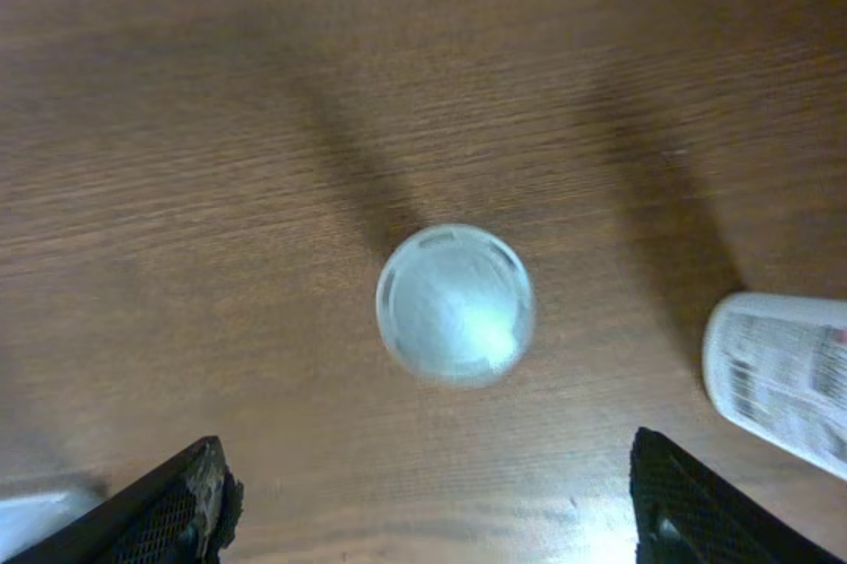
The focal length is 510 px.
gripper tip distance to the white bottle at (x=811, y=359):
6.5in
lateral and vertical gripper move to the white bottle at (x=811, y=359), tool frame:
right by 5.6in, down by 1.2in
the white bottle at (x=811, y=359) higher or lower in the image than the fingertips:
higher
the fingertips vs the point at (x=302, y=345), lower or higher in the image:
lower
